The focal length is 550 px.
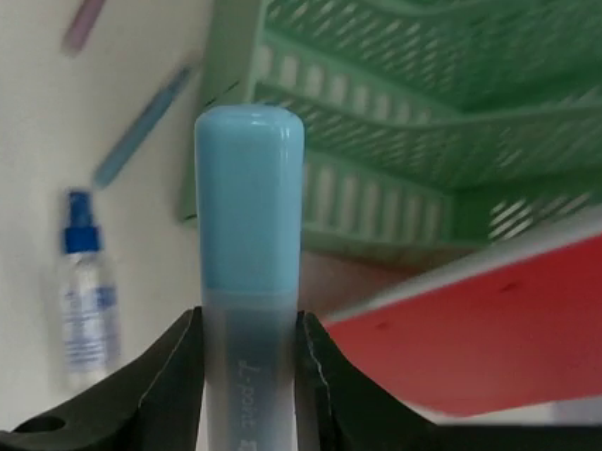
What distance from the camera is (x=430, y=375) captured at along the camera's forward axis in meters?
0.40

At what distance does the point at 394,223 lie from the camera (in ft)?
1.59

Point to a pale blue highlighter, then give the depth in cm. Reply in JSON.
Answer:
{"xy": [247, 198], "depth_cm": 11.9}

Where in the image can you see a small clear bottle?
(86, 300)

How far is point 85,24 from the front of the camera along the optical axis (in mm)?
359

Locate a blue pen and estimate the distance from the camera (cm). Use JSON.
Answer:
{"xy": [144, 127], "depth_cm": 37.3}

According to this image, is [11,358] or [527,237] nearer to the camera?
[527,237]

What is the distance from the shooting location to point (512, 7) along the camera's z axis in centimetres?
46.8

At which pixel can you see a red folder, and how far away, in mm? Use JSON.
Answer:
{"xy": [556, 317], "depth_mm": 289}

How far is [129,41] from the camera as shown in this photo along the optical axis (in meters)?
0.38

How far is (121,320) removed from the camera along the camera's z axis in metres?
0.36

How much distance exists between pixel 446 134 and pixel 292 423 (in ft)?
0.92

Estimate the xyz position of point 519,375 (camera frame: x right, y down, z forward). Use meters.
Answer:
(0.149, 0.102, 0.376)

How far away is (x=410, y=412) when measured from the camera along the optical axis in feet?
0.27

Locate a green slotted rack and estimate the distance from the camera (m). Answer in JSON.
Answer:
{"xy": [499, 72], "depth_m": 0.490}

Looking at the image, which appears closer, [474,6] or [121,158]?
[121,158]

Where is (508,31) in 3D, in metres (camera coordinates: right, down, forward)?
(0.174, -0.162, 0.481)

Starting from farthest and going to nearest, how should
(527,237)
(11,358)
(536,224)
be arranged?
(536,224)
(11,358)
(527,237)

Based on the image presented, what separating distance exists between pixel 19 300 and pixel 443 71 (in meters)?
0.40

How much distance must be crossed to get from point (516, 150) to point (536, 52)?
118 millimetres

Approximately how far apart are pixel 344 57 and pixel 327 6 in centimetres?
6.0

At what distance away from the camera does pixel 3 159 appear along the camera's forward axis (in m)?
0.33
